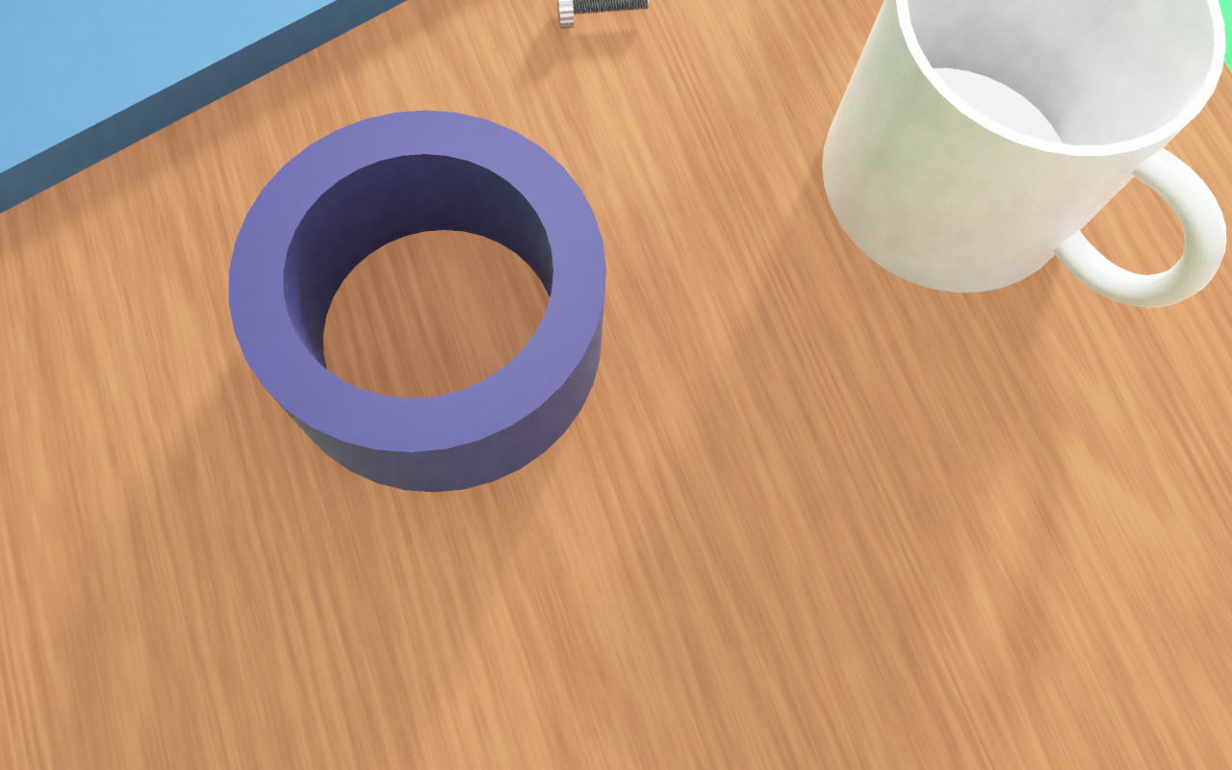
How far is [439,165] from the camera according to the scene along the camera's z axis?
0.304 meters

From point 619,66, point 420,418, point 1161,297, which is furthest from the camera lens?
point 619,66

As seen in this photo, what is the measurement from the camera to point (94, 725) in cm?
28.9

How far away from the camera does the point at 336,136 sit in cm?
29.9

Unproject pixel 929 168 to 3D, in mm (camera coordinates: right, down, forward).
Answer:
(90, -62, 290)

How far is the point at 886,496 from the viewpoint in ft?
1.049

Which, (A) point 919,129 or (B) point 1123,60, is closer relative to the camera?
(A) point 919,129

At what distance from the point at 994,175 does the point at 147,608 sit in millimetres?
274

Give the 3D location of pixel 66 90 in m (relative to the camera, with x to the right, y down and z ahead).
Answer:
(-0.183, -0.098, 0.336)

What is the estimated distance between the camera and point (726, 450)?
0.322 m

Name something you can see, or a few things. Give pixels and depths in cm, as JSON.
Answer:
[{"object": "mug", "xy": [1002, 184], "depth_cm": 28.0}]

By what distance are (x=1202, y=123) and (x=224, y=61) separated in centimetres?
35.0

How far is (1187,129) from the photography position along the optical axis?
369mm

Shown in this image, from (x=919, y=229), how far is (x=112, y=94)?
268 millimetres

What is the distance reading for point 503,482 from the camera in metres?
0.316

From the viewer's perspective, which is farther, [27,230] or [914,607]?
[27,230]

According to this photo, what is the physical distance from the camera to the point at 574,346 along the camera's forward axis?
0.920ft

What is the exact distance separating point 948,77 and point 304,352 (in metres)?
0.248
